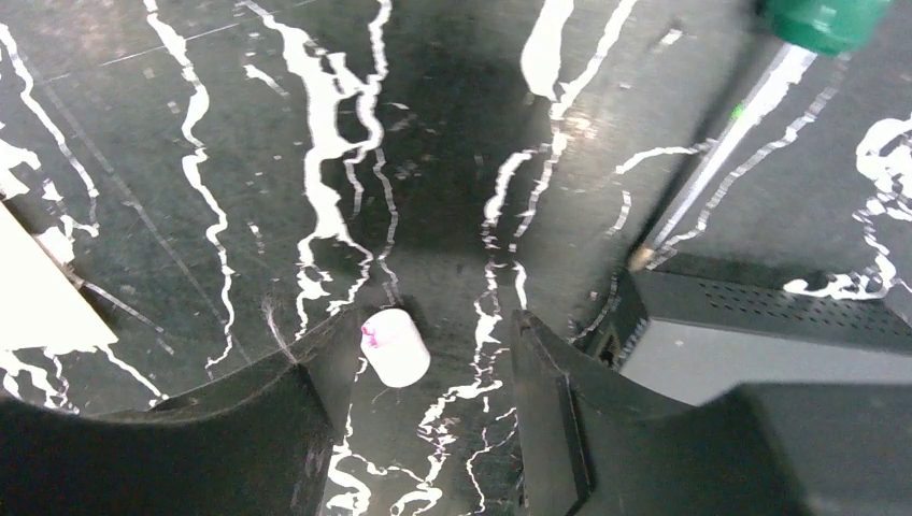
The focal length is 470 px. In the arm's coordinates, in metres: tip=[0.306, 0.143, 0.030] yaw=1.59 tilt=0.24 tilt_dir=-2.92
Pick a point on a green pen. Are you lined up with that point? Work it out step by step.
Green pen: pixel (826, 24)
Going straight down, the gripper lands at: (436, 283)
Offset right in the image ≈ 0.084 m
Offset up in the image ≈ 0.086 m
Image right, in the arm's axes = (cos(yaw), sin(yaw)) = (cos(1.59), sin(1.59)) = (-0.019, 1.000)
Image up, in the arm's axes = (-sin(yaw), cos(yaw)) = (-1.000, -0.019)
Move = offset right × image right + offset up × image up = 0.084 × (-0.019, 1.000) + 0.086 × (-1.000, -0.019) = (-0.088, 0.082) m
Target = tip + move = (0.306, 0.143) + (-0.088, 0.082) = (0.218, 0.225) m
Length of the move = √((-0.088)² + 0.082²) = 0.120 m
Lined up (within 0.02 m)? 0.120 ≥ 0.02, so no
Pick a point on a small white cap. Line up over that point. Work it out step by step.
Small white cap: pixel (394, 346)
Going straight down, the gripper lands at: (436, 283)
Offset right in the image ≈ -0.014 m
Offset up in the image ≈ -0.022 m
Image right, in the arm's axes = (cos(yaw), sin(yaw)) = (cos(1.59), sin(1.59)) = (-0.019, 1.000)
Image up, in the arm's axes = (-sin(yaw), cos(yaw)) = (-1.000, -0.019)
Move = offset right × image right + offset up × image up = -0.014 × (-0.019, 1.000) + (-0.022) × (-1.000, -0.019) = (0.022, -0.014) m
Target = tip + move = (0.306, 0.143) + (0.022, -0.014) = (0.328, 0.129) m
Length of the move = √(0.022² + (-0.014)²) = 0.026 m
Lined up already (within 0.02 m)? 0.026 ≥ 0.02, so no
